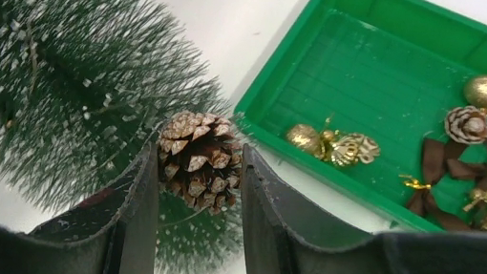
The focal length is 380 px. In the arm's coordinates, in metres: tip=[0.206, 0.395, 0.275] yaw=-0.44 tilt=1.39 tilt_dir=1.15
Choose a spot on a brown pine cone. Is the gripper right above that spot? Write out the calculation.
Brown pine cone: pixel (199, 149)
Going straight down, the gripper lands at: (203, 155)
Offset right in the picture ≈ -0.001 m
Offset up in the picture ≈ -0.004 m
Picture right, in the arm's axes = (cos(yaw), sin(yaw)) = (cos(-0.44), sin(-0.44)) = (0.905, -0.426)
Picture up, in the arm's axes = (-sin(yaw), cos(yaw)) = (0.426, 0.905)
Move = offset right × picture right + offset up × picture up = -0.001 × (0.905, -0.426) + (-0.004) × (0.426, 0.905) = (-0.003, -0.003) m
New position = tip + move = (0.206, 0.395) + (-0.003, -0.003) = (0.203, 0.392) m
Length of the move = √((-0.003)² + (-0.003)²) = 0.004 m
Lined up (within 0.02 m)? 0.004 < 0.02, so yes
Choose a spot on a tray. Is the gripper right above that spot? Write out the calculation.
Tray: pixel (375, 57)
Going straight down, the gripper lands at: (203, 155)
Offset right in the picture ≈ 0.191 m
Offset up in the picture ≈ 0.223 m
Picture right, in the arm's axes = (cos(yaw), sin(yaw)) = (cos(-0.44), sin(-0.44)) = (0.905, -0.426)
Picture up, in the arm's axes = (-sin(yaw), cos(yaw)) = (0.426, 0.905)
Move = offset right × picture right + offset up × picture up = 0.191 × (0.905, -0.426) + 0.223 × (0.426, 0.905) = (0.268, 0.120) m
New position = tip + move = (0.206, 0.395) + (0.268, 0.120) = (0.474, 0.515) m
Length of the move = √(0.268² + 0.120²) = 0.294 m
Lined up (within 0.02 m)? 0.294 ≥ 0.02, so no
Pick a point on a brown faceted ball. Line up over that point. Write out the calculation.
Brown faceted ball: pixel (485, 91)
Going straight down, the gripper lands at: (203, 155)
Offset right in the picture ≈ 0.285 m
Offset up in the picture ≈ 0.154 m
Picture right, in the arm's axes = (cos(yaw), sin(yaw)) = (cos(-0.44), sin(-0.44)) = (0.905, -0.426)
Picture up, in the arm's axes = (-sin(yaw), cos(yaw)) = (0.426, 0.905)
Move = offset right × picture right + offset up × picture up = 0.285 × (0.905, -0.426) + 0.154 × (0.426, 0.905) = (0.324, 0.018) m
New position = tip + move = (0.206, 0.395) + (0.324, 0.018) = (0.530, 0.413) m
Length of the move = √(0.324² + 0.018²) = 0.324 m
Lined up before moving (within 0.02 m)? 0.324 ≥ 0.02, so no
